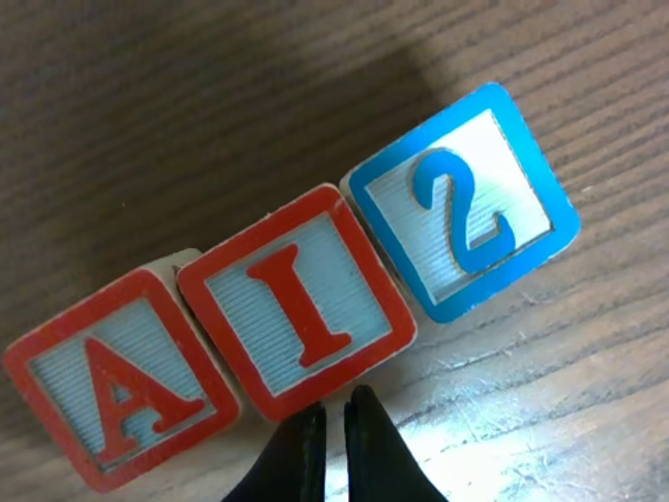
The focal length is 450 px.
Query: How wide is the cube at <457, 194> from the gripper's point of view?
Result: 2.9 centimetres.
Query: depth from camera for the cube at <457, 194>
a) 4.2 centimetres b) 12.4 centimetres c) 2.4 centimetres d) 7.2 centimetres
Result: d
